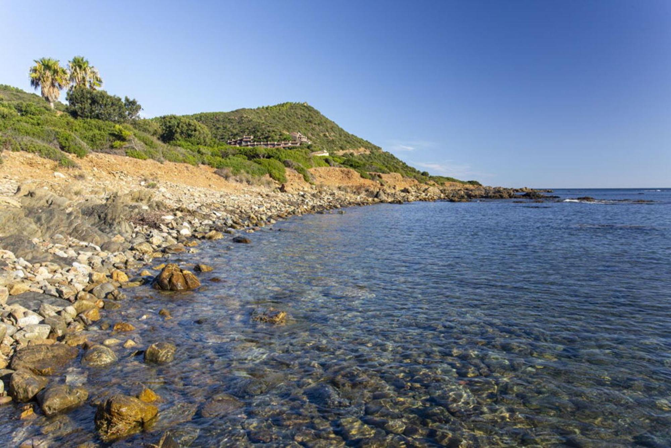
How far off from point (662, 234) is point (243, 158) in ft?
143

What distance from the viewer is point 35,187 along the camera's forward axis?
1745 cm

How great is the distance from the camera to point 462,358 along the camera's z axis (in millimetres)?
7535

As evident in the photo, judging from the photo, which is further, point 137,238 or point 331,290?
point 137,238

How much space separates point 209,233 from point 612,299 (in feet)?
57.8

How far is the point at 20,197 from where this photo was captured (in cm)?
1531

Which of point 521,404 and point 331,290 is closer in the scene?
point 521,404

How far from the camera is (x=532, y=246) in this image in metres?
20.5

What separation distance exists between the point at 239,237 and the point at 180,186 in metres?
14.6

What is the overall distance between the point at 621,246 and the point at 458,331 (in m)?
17.2

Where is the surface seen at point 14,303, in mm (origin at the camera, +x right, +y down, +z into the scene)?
(-7300, 1807, 8531)

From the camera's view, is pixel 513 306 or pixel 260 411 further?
pixel 513 306

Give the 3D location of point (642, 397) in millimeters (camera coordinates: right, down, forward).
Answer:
(5040, 2841, 6160)

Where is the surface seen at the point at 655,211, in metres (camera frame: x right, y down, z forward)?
(39.90, -1.55, 46.88)

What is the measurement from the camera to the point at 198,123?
56719 mm

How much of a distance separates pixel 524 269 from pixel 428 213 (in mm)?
27518

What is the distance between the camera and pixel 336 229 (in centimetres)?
2647

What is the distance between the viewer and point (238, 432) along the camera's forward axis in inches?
211

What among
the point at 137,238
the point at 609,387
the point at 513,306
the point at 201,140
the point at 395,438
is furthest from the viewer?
the point at 201,140

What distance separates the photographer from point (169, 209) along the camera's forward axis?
23.0 meters

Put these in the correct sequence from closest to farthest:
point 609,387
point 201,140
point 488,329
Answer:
point 609,387 → point 488,329 → point 201,140

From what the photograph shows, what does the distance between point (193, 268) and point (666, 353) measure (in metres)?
13.8

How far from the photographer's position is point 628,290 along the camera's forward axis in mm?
11867
